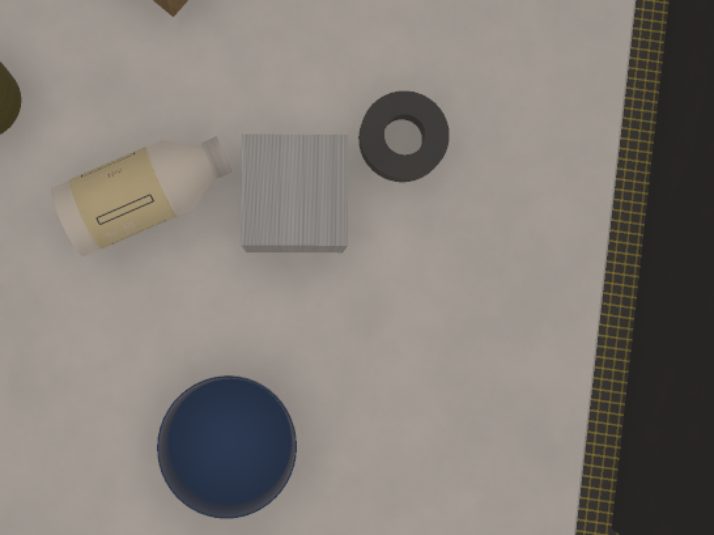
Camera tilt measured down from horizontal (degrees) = 85
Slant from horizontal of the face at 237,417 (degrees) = 0
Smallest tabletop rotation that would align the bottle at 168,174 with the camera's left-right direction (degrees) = 24
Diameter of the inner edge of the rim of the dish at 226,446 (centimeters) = 10.0
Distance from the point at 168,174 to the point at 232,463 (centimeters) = 22.6
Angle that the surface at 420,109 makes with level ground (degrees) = 1
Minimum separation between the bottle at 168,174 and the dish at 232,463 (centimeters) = 12.1
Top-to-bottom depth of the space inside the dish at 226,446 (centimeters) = 3.0
